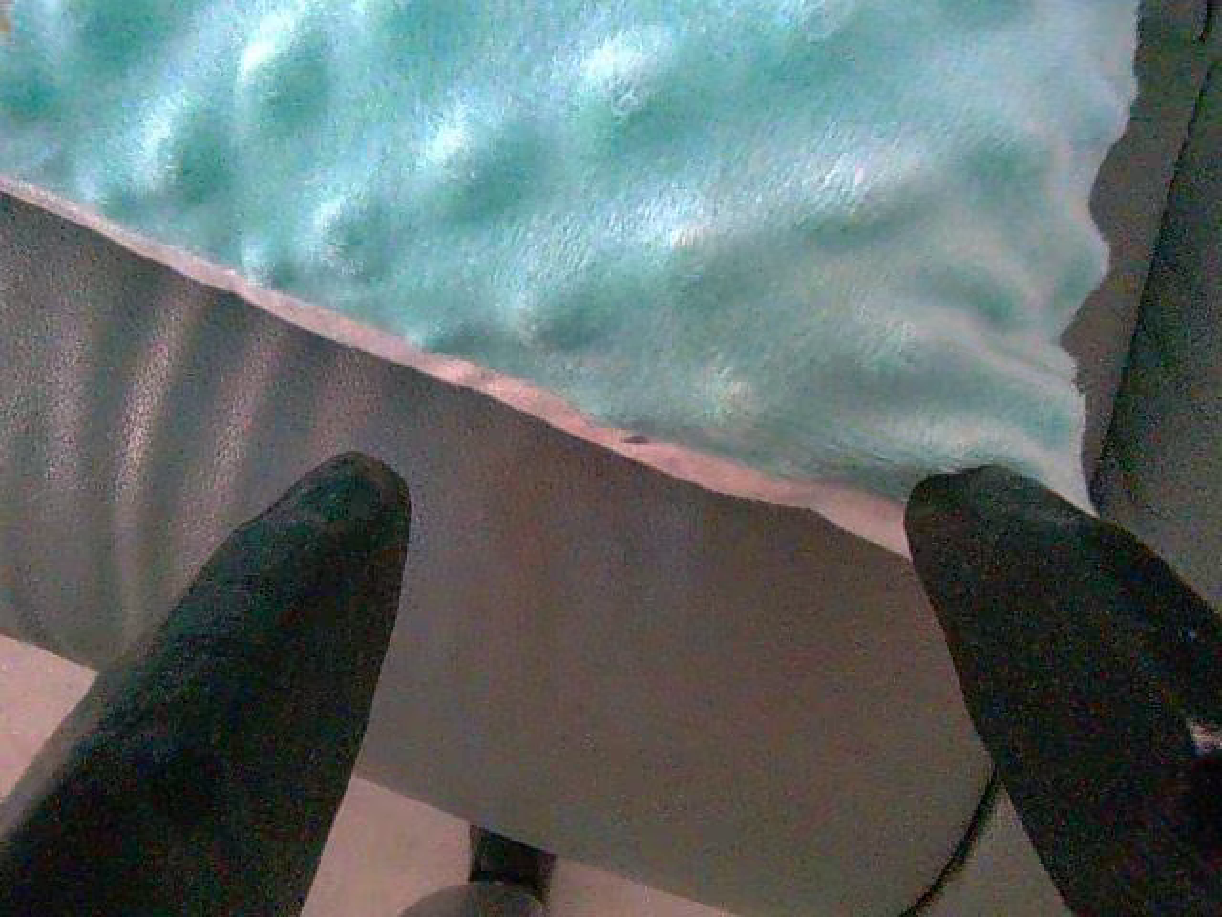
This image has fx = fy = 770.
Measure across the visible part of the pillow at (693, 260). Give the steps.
Physical size ≈ 14.1 cm
Edges: (172, 260), (1106, 260)
Size in pixels = 1106 − 172 = 934 px
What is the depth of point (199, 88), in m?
0.10
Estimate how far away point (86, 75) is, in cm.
10.4
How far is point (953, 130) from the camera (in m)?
0.08
